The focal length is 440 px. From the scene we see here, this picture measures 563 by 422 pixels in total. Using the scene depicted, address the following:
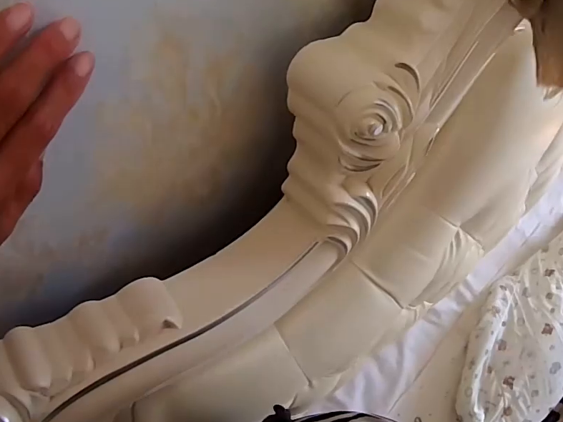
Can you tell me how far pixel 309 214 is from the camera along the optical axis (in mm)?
360

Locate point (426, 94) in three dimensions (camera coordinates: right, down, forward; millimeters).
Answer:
(102, -82, 291)

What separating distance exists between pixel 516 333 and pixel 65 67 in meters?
1.098

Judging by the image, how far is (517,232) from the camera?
1222 mm

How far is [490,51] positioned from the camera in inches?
12.06

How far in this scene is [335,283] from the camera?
434 millimetres

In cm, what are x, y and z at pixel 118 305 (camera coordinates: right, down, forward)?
(-12.5, 7.2, 31.4)

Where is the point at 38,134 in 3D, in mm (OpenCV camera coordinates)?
(-121, -33, 190)

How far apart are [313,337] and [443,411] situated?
28.00 inches

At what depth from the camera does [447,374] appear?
40.35 inches

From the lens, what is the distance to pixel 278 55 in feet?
1.021

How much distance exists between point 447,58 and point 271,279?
8.75 inches

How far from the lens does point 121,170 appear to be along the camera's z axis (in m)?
0.294

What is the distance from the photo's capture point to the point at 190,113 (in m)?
0.297

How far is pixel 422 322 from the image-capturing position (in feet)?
3.491
